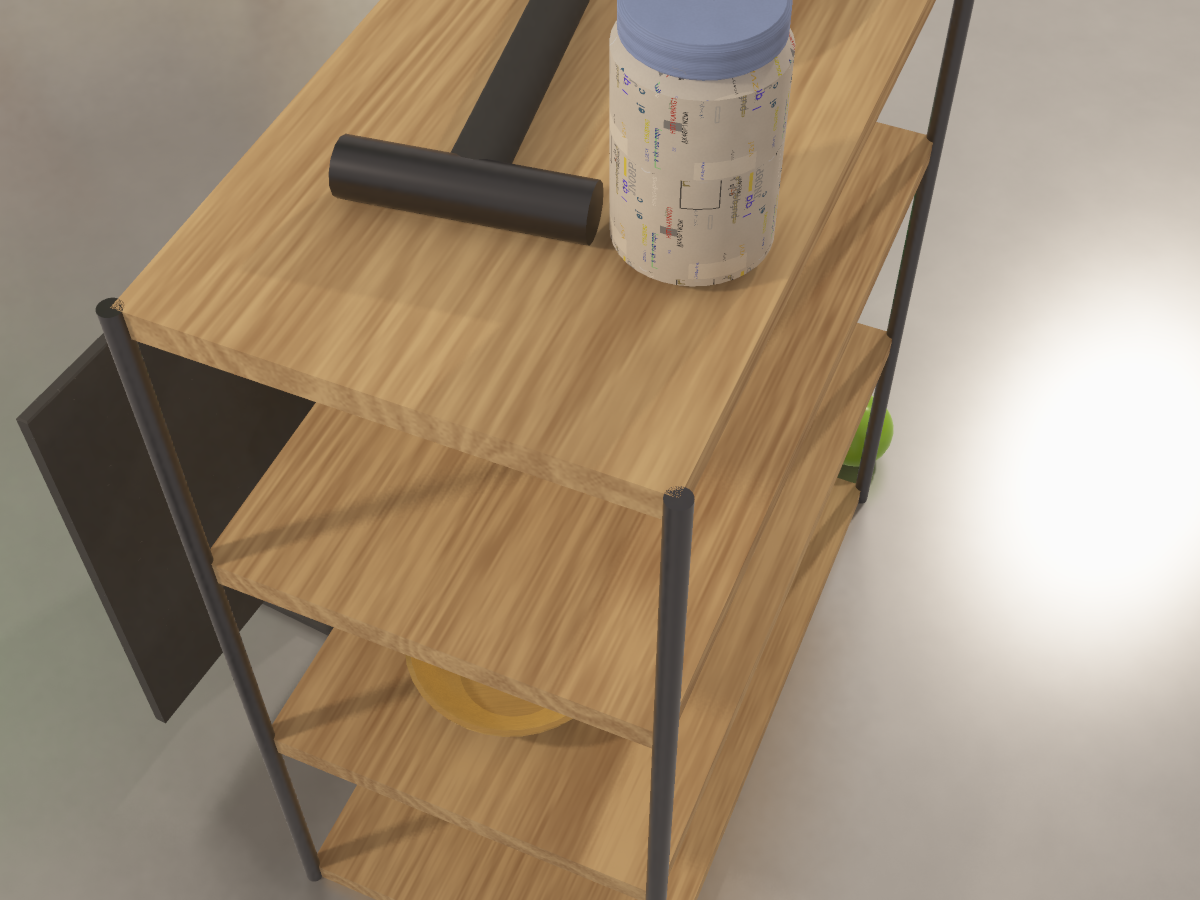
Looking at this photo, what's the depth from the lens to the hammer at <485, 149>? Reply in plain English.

Roughly 62.9 cm from the viewpoint.

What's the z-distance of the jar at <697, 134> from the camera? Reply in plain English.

Somewhere near 54.5 cm.

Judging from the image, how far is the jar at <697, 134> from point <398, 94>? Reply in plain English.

Best guess: 19.8 cm.

